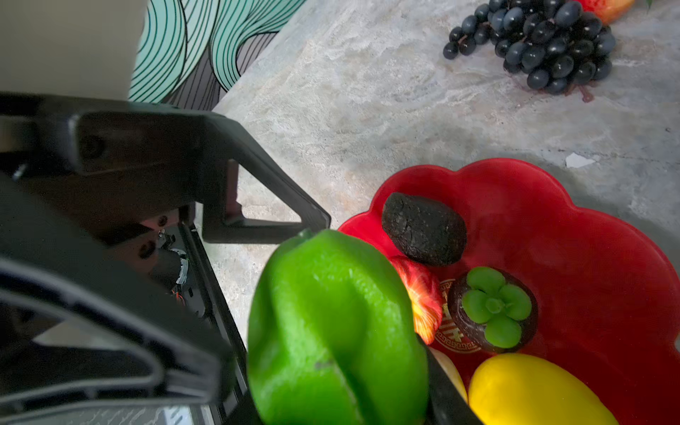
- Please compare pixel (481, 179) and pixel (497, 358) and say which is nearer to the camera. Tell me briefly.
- That's pixel (497, 358).
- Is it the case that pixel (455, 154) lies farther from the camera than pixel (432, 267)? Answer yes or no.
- yes
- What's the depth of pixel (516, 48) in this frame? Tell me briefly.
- Close to 24.1cm.
